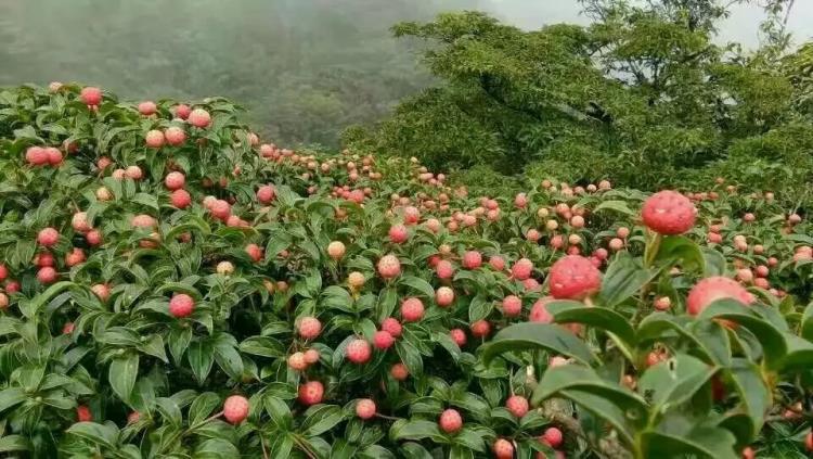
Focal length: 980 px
Quick question, how long is the red fruit at (715,293)?
Options: 1.3 cm | 8.0 cm | 4.4 cm | 2.4 cm

2.4 cm

